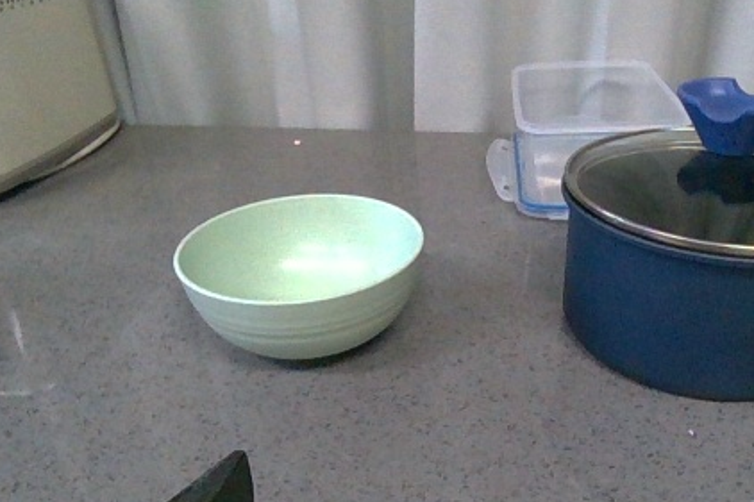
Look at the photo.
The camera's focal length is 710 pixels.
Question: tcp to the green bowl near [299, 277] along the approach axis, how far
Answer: approx. 32.2 cm

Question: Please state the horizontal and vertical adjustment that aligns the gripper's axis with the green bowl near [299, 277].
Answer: 11.8 cm left, 13.6 cm down

